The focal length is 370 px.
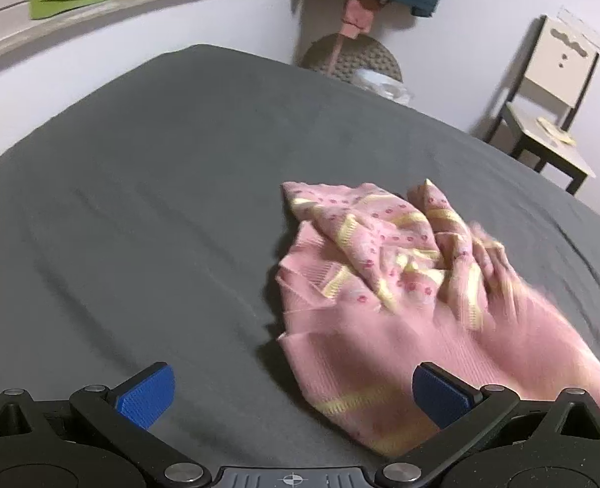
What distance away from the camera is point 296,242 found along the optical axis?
0.326 meters

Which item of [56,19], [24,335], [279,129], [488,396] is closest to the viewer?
[488,396]

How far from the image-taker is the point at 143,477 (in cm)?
5.5

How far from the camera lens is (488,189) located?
530 mm

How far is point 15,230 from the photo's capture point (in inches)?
10.45

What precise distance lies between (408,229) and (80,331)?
30.0cm

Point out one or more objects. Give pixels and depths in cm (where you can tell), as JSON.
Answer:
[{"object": "chair", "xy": [552, 95]}, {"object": "crumpled pink garment", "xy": [393, 289], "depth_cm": 29.3}, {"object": "bed", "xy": [144, 209], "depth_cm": 32.1}]

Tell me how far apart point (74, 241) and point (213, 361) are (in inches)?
6.47

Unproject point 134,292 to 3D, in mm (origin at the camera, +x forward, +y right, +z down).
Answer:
(261, -127, 36)

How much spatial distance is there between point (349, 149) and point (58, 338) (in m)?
0.411

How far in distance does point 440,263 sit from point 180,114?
14.62 inches

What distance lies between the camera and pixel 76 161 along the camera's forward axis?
0.348 m

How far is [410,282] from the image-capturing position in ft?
0.982

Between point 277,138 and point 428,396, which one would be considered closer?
point 428,396

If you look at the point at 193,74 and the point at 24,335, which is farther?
the point at 193,74

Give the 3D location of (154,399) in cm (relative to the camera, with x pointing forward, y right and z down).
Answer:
(10.7, -4.8, 5.0)

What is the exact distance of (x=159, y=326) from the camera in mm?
247

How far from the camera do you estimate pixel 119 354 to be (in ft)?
0.735
